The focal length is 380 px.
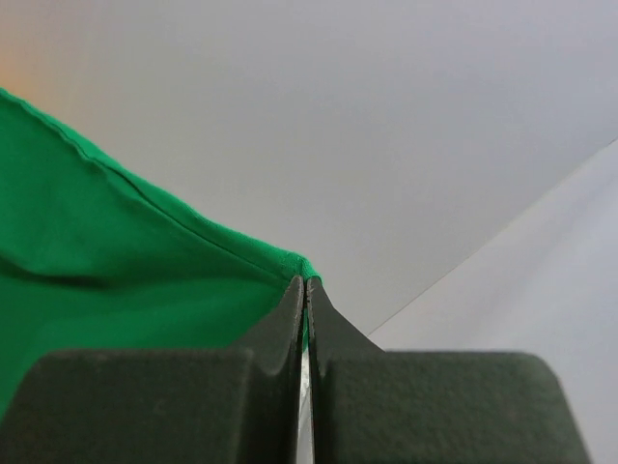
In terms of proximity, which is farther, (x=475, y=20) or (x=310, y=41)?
(x=310, y=41)

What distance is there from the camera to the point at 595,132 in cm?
58.2

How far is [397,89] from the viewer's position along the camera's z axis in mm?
625

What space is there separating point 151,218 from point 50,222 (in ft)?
0.257

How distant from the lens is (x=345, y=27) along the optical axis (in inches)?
23.82

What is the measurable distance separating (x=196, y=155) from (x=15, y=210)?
1.756 ft

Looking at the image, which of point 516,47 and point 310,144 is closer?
point 516,47

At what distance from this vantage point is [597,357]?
393mm

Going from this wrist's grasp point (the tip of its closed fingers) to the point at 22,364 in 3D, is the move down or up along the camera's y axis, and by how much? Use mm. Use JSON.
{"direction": "down", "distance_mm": 58}

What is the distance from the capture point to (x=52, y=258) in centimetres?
23.7

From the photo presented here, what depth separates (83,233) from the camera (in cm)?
23.5

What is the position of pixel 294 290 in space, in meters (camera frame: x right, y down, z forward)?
(-0.005, 0.018, 0.126)

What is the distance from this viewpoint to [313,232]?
2.568 ft

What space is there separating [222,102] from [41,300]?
547 millimetres

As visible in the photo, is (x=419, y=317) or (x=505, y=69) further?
(x=419, y=317)

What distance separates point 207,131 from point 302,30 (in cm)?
25.7

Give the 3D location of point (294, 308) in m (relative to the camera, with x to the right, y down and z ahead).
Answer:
(-0.004, 0.021, 0.108)

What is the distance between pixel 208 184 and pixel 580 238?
25.71 inches

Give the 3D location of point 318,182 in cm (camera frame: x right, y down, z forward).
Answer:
(1.7, -10.3, 72.8)

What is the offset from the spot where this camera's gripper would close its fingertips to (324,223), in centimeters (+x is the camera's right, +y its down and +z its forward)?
(3.3, -4.4, 61.8)

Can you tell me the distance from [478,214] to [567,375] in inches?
13.27

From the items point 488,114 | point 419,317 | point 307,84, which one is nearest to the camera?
point 488,114

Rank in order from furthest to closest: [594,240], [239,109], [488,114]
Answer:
1. [239,109]
2. [488,114]
3. [594,240]

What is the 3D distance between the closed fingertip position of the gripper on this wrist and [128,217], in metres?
0.138

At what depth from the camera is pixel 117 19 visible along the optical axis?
67.2cm

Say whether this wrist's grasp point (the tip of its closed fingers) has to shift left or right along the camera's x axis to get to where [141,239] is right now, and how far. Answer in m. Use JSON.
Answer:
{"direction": "left", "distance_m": 0.097}

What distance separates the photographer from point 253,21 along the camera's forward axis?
629 millimetres
